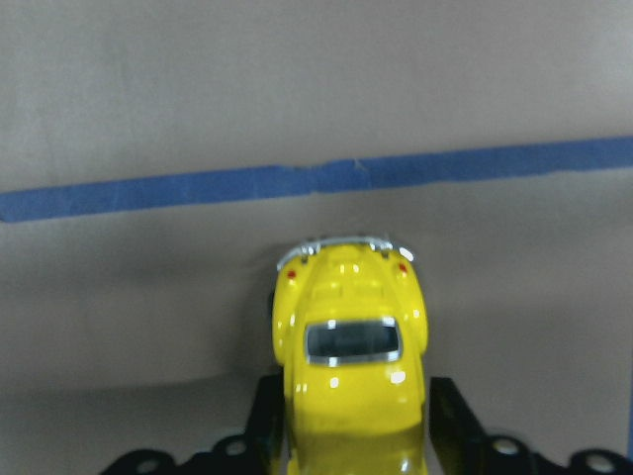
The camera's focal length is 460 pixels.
The distance from the camera to point [367, 319] is 13.4cm.
The distance from the camera to point [194, 46] is 14.6cm.
The distance from the camera to point [74, 67] is 14.6cm.
